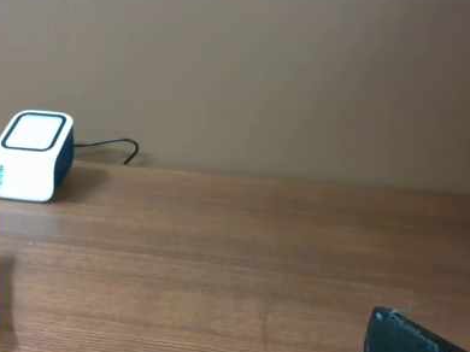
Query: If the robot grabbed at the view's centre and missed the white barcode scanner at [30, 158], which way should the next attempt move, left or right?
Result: left
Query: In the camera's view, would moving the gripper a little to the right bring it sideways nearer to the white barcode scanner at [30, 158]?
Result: no
